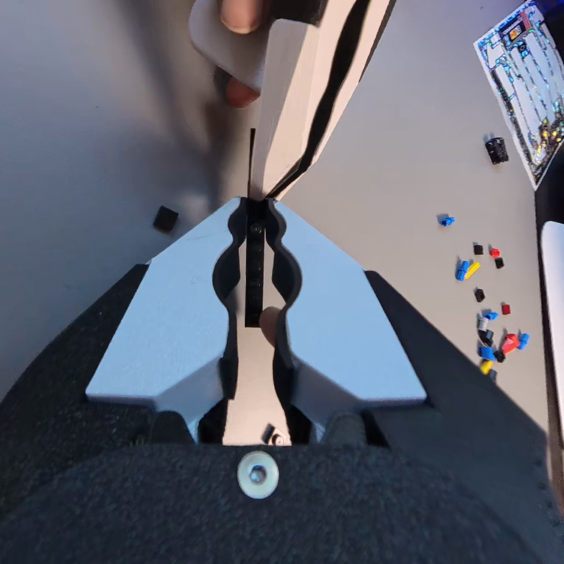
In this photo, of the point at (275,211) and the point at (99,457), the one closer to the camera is the point at (99,457).
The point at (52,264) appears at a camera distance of 118 millimetres.
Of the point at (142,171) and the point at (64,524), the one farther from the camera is the point at (142,171).
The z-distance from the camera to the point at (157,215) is 136 millimetres.
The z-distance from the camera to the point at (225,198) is 158 millimetres.
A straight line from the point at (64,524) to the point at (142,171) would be 121 millimetres long.
